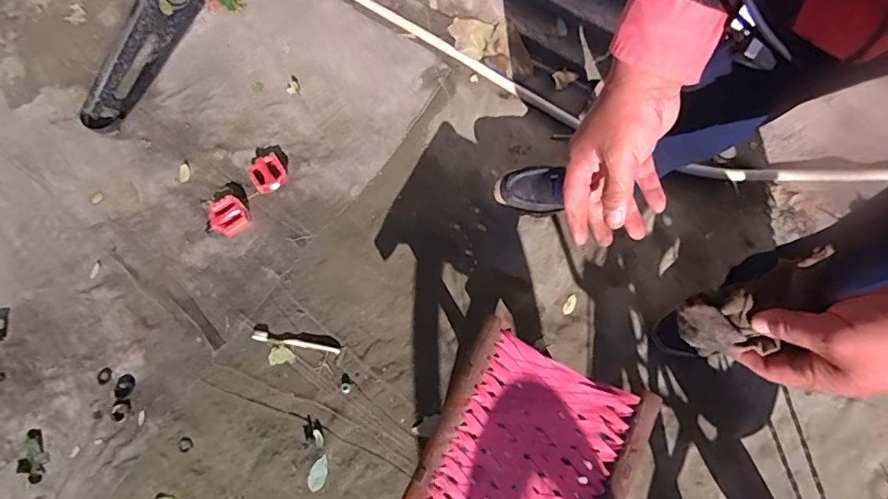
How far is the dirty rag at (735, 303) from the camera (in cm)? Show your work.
Edge pixels: (676, 319), (835, 253)
Actual span across the line of sight: about 13.8 cm
Span in pixels = sqrt((835 - 676)^2 + (319 - 253)^2) = 172 px
Focal length: about 510 px
Depth = focal length * actual span / span in pixels = 510 * 13.8 / 172 = 40.9 cm
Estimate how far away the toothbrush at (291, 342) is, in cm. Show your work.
Edge pixels: (252, 334), (339, 353)
Actual span across the line of sight: about 18.0 cm
Span in pixels = sqrt((339 - 252)^2 + (353 - 334)^2) = 89 px
Depth = focal length * actual span / span in pixels = 510 * 18.0 / 89 = 103.1 cm
